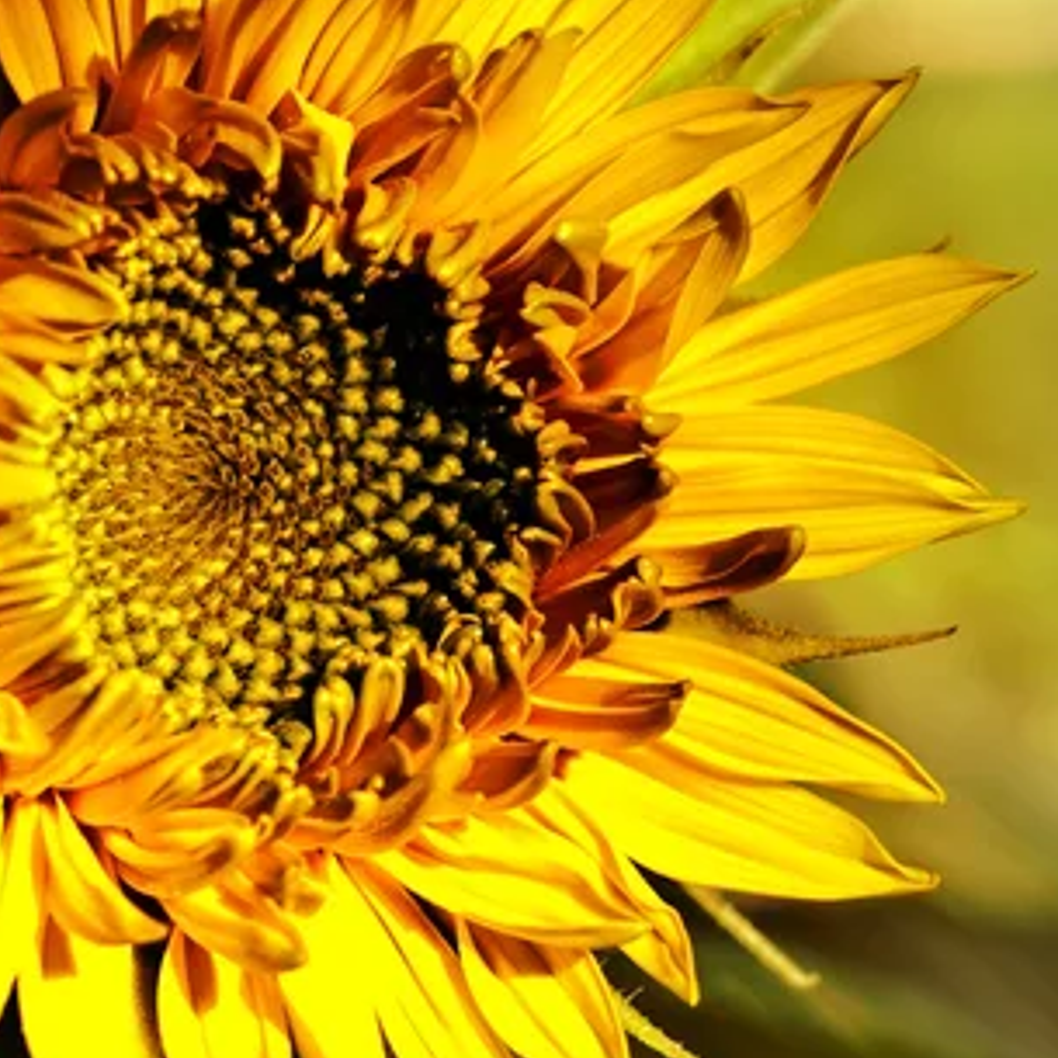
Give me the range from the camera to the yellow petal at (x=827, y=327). approx. 0.29 m
